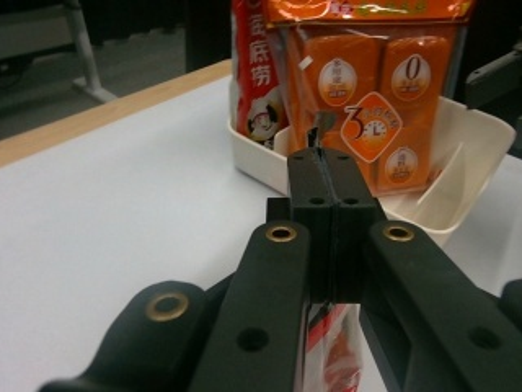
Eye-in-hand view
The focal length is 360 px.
Which of the two, the spot at pixel 299,210 or the tray at 470,154, is further from the camera? Answer in a sentence.
Comparing the spot at pixel 299,210 with the tray at 470,154, the object at greater depth is the tray at 470,154.
Distance from the tray at 470,154 to the spot at pixel 299,210 in cm? Answer in a sentence.
Going straight from the spot at pixel 299,210 to the tray at 470,154 covers 30.7 centimetres.
From the camera, how far is the spot at pixel 441,73 in cm? Answer in a sentence.
The z-distance from the camera to the spot at pixel 441,73 is 29.5 centimetres.
For the log: distance between the spot at pixel 340,58 and the spot at pixel 169,69 in cm? Answer in a sentence.
The estimated distance from the spot at pixel 169,69 to the spot at pixel 340,58 is 192.7 centimetres.
